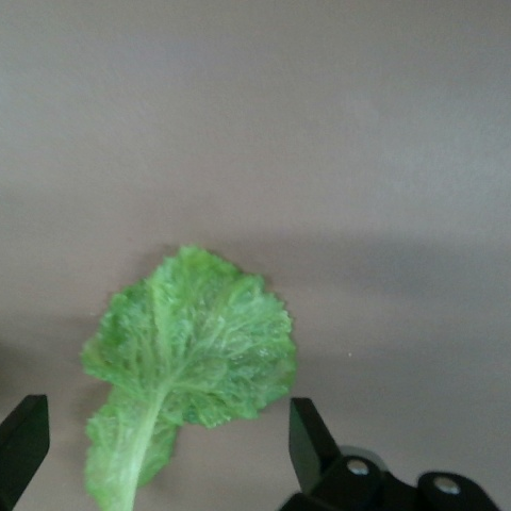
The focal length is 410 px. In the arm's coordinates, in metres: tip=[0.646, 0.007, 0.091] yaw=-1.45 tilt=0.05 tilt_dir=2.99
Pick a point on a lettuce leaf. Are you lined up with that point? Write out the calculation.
Lettuce leaf: at (191, 345)
Going straight down, the gripper lands at: (180, 341)
Offset right in the picture ≈ 0.006 m
Offset up in the picture ≈ -0.004 m
Picture right, in the arm's axes = (cos(yaw), sin(yaw)) = (cos(-1.45), sin(-1.45)) = (0.121, -0.993)
Picture up, in the arm's axes = (-sin(yaw), cos(yaw)) = (0.993, 0.121)
Move = offset right * picture right + offset up * picture up = 0.006 * (0.121, -0.993) + (-0.004) * (0.993, 0.121) = (-0.003, -0.006) m
Target = tip + move = (0.646, 0.007) + (-0.003, -0.006) = (0.643, 0.001) m
Distance to move = sqrt((-0.003)^2 + (-0.006)^2) = 0.007 m
Lined up (within 0.02 m)? 0.007 < 0.02, so yes
